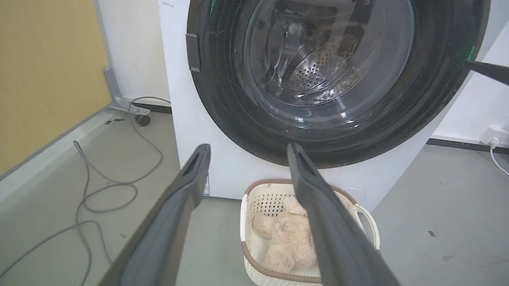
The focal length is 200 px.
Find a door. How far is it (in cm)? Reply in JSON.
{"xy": [222, 99], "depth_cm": 39.3}
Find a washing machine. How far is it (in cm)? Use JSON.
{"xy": [178, 119], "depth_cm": 46.3}
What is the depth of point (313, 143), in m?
0.448
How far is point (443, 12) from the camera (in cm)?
28.7
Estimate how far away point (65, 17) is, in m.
0.664
